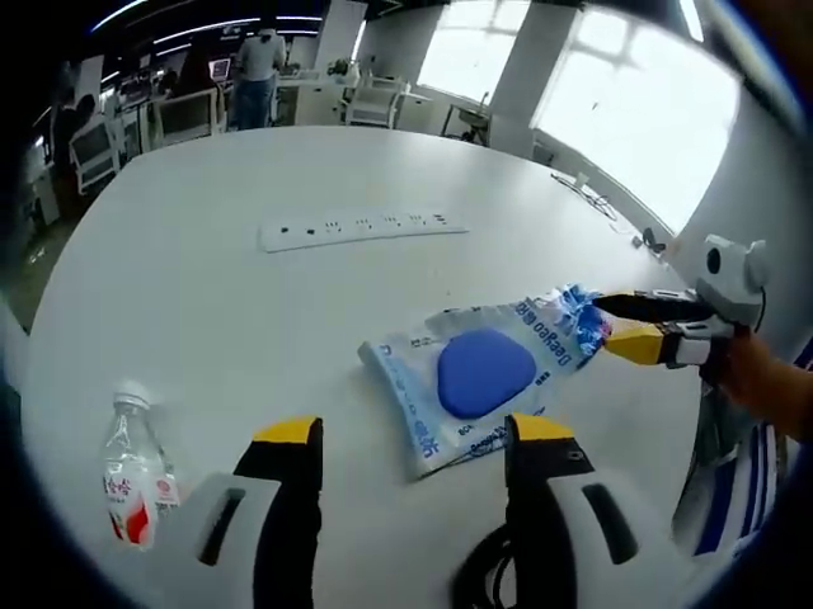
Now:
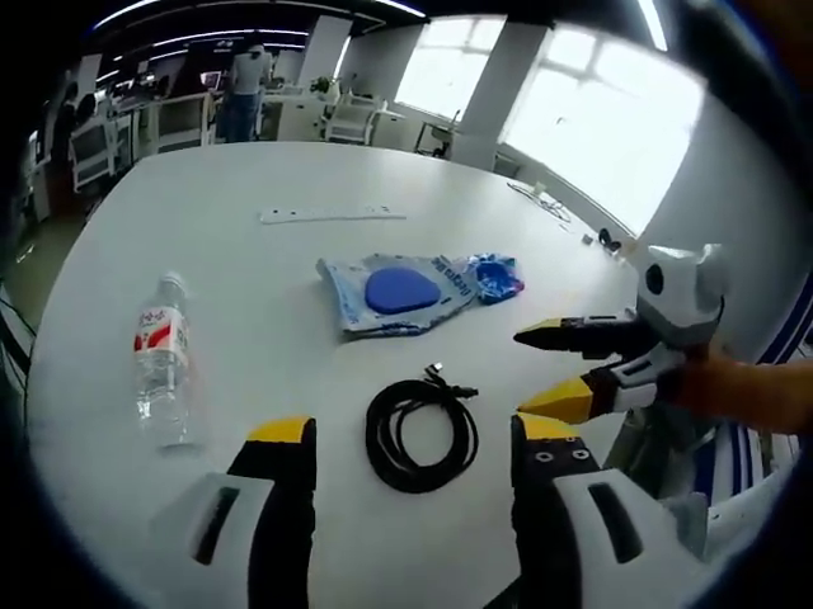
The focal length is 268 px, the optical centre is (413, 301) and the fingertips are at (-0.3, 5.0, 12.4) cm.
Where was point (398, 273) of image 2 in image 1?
[480, 340]
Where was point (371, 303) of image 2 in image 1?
[450, 405]
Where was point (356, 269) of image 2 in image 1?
[421, 343]
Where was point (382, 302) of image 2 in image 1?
[466, 401]
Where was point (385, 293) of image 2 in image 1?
[468, 382]
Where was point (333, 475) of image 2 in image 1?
out of view
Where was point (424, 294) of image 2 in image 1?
[517, 373]
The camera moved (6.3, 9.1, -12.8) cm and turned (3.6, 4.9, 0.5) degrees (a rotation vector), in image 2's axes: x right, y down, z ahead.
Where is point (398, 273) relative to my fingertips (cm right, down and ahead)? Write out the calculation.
In image 1: (480, 340)
Lens distortion: small
Corrected for the turn = (480, 340) rotated by (-3.6, -4.9, -0.5) degrees = (457, 356)
Disparity in y = 356 - 273 = 83 px
Pixels from centre = 356 - 301 = 55 px
Depth = (focal length × move down - pixels from centre × move ahead) / disparity = (268 × 9.1 - 55 × (-12.8)) / 83 = (2438.8 - (-704)) / 83 = 3142.8 / 83 = 37.9 cm
Right of the camera = (x - centre x) × depth / focal length = (398 - 413) × 37.9 / 268 = -2.1 cm
Down from the camera = (y - centre y) × depth / focal length = (273 - 301) × 37.9 / 268 = -4.0 cm
Offset = (right, down, depth) - fingertips = (-2.1, -4.0, 37.9) - (-0.3, 5.0, 12.4) = (-1.8, -9.0, 25.5) cm
Between the fingers? no
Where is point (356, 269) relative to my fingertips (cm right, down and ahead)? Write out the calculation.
In image 1: (421, 343)
Lens distortion: small
Corrected for the turn = (421, 343) rotated by (-3.6, -4.9, -0.5) degrees = (398, 361)
Disparity in y = 361 - 269 = 92 px
Pixels from centre = 361 - 301 = 60 px
Depth = (focal length × move down - pixels from centre × move ahead) / disparity = (268 × 9.1 - 60 × (-12.8)) / 92 = (2438.8 - (-768)) / 92 = 3206.8 / 92 = 34.9 cm
Right of the camera ≈ -7.7 cm
Down from the camera ≈ -4.3 cm
Offset = (right, down, depth) - fingertips = (-7.7, -4.3, 34.9) - (-0.3, 5.0, 12.4) = (-7.4, -9.3, 22.5) cm
Between the fingers? no
